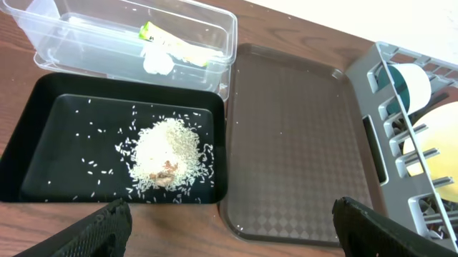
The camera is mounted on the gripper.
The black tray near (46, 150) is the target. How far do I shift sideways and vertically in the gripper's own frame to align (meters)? 0.251 m left and 0.092 m down
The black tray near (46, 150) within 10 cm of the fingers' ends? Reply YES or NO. NO
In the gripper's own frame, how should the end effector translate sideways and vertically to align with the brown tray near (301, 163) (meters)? 0.127 m right and 0.167 m down
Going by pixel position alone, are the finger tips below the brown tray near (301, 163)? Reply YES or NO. YES
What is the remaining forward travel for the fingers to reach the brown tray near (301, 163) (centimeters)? 27.8 cm
